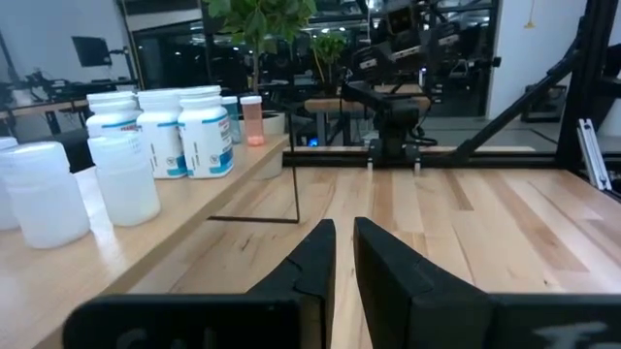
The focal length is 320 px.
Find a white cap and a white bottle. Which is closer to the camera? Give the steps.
White cap: at (117, 150), depth ~ 20.3 cm
White bottle: at (204, 120), depth ~ 27.9 cm
Depths: 20.3 < 27.9
Closer to the camera: white cap
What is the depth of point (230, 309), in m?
0.035
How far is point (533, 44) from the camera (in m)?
3.651
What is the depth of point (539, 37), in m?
3.619
